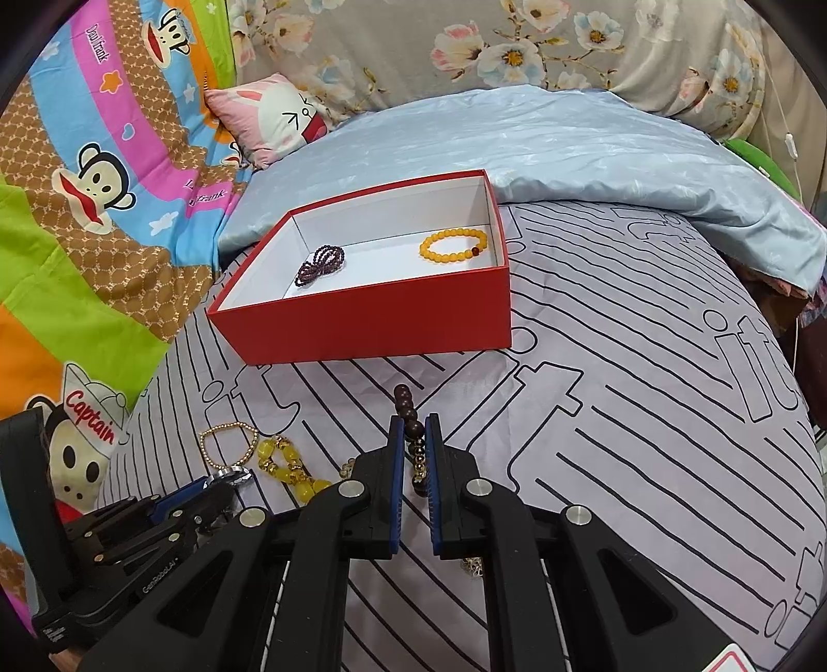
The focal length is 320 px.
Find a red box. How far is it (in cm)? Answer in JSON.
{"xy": [372, 315], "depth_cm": 19.8}
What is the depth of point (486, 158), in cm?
37.8
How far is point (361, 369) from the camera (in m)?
0.228
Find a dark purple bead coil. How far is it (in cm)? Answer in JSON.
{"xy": [319, 263], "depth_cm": 32.4}
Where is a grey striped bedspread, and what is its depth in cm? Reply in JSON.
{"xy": [645, 413], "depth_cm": 15.2}
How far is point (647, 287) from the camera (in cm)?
21.2
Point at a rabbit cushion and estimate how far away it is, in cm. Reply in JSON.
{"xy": [273, 117], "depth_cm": 69.8}
